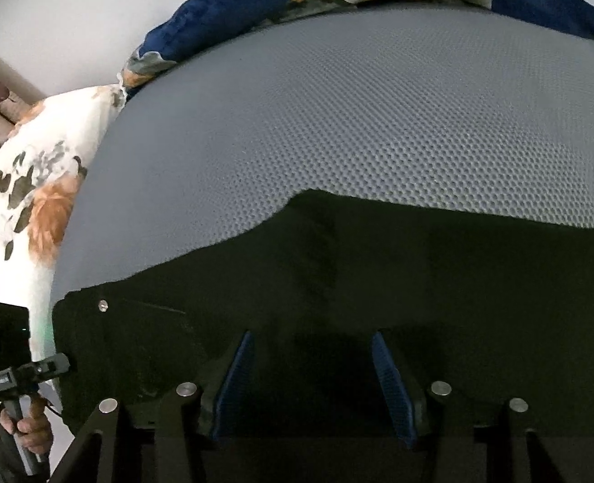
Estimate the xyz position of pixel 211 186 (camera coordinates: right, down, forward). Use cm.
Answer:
(-7.8, -5.0, 24.3)

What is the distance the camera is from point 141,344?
173mm

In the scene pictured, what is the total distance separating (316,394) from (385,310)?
5.9cm

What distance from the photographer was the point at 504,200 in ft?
0.482

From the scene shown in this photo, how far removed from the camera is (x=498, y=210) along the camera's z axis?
5.83 inches

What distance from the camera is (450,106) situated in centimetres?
18.7

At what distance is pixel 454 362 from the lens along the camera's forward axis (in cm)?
11.9

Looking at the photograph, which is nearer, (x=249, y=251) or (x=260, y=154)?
(x=249, y=251)

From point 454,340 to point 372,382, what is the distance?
4.9cm

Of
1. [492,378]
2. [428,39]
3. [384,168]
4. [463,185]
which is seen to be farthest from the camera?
[428,39]

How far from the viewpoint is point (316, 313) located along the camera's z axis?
14.9 cm

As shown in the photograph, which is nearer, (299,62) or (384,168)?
(384,168)

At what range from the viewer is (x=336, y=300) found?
0.488ft

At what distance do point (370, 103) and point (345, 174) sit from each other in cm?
7.8

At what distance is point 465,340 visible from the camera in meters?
0.121

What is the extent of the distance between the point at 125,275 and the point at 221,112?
205 millimetres

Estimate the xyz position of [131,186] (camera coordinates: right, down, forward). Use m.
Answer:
(-0.209, -0.072, 0.305)

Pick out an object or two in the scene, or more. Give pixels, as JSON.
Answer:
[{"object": "grey honeycomb-mesh mattress", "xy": [359, 113]}]
